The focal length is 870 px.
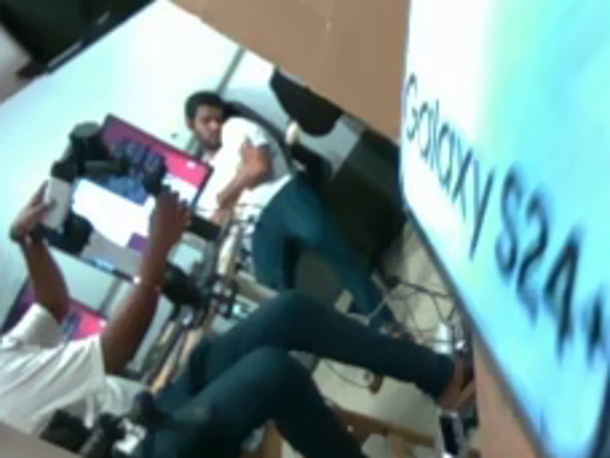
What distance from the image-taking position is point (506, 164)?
0.079 meters

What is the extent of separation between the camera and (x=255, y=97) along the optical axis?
166.94 inches

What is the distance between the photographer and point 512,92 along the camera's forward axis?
7.9 centimetres

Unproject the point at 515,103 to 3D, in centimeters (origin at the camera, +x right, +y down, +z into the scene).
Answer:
(1.9, -1.1, 7.8)

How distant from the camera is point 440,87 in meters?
0.108

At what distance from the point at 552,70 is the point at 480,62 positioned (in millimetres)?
23

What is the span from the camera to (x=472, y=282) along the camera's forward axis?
0.089 metres

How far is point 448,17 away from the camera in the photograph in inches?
4.19

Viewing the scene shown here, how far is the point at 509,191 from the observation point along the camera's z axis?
0.078 metres

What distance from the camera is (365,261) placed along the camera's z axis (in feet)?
11.540

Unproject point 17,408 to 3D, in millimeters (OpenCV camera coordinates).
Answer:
(-622, 402, 2050)

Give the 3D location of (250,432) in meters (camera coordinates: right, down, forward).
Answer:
(-0.116, 0.463, 2.004)

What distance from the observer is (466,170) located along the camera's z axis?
9.4 cm
